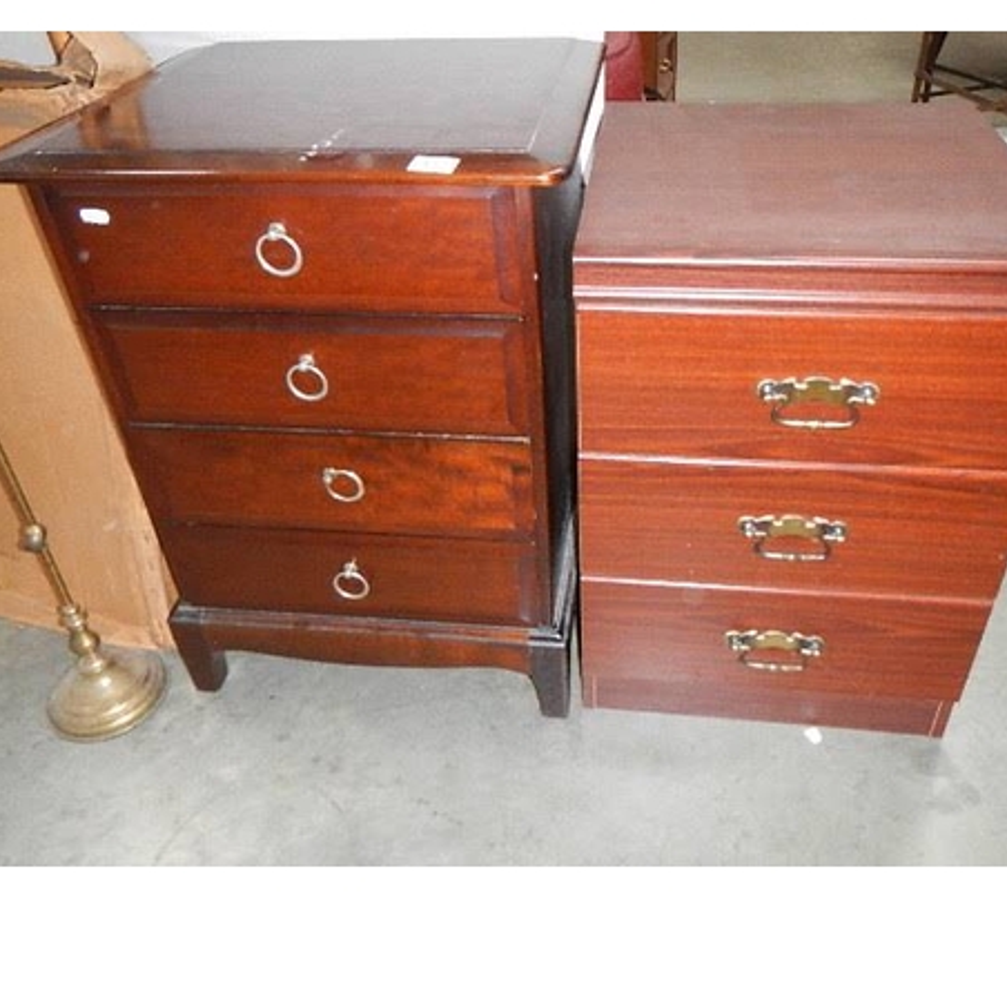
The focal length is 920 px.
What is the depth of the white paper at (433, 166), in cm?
98.2
